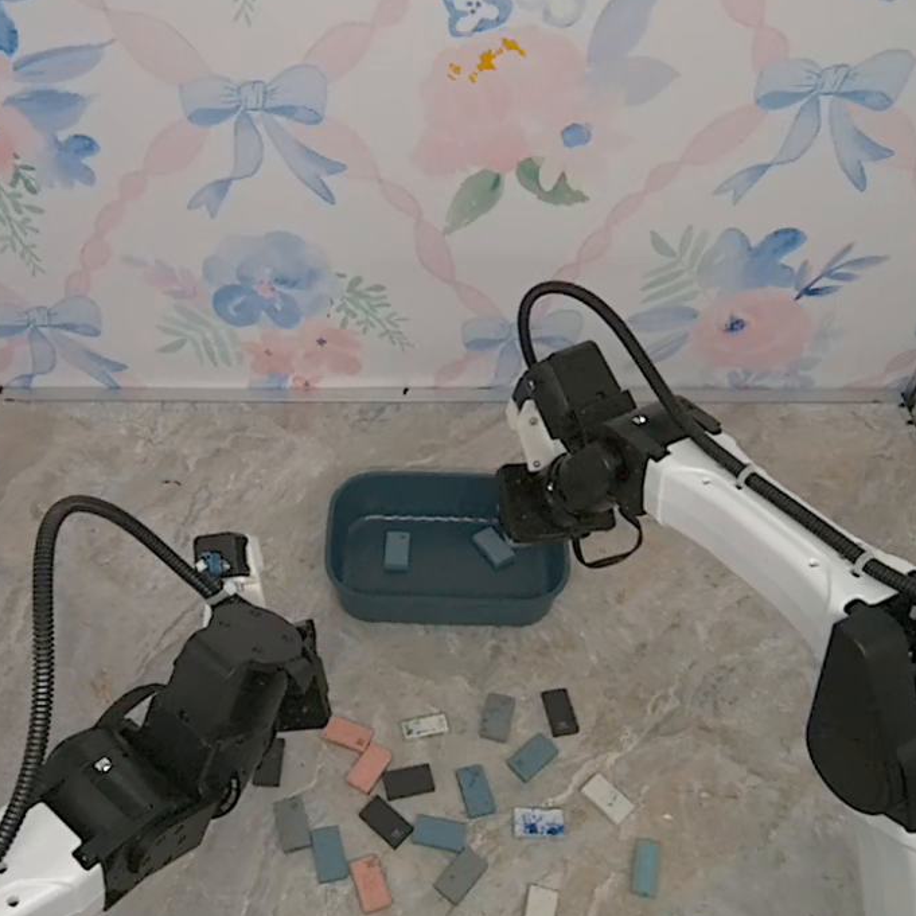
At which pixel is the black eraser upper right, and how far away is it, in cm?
(557, 706), 96.5 cm
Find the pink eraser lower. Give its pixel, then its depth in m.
(367, 771), 0.921 m
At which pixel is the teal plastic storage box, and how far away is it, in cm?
(405, 548), 107.4 cm
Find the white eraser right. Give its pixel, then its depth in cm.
(615, 805), 90.0 cm
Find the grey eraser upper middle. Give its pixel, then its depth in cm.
(497, 725), 95.0 cm
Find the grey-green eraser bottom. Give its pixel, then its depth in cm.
(460, 876), 86.3 cm
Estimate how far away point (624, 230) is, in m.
1.09
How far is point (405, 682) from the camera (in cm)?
98.4
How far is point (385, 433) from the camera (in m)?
1.20
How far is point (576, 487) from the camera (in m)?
0.79
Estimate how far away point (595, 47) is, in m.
0.94
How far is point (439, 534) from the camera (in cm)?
108.4
